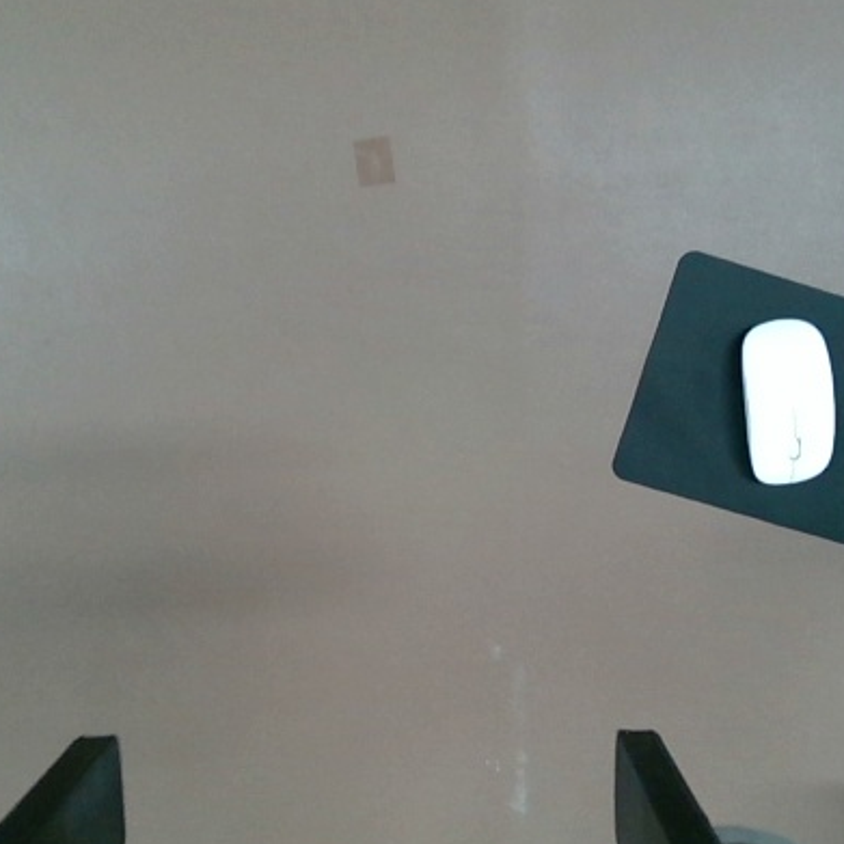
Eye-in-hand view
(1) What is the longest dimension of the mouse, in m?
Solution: 0.111
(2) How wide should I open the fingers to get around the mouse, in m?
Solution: 0.060
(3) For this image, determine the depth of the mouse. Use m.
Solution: 0.554
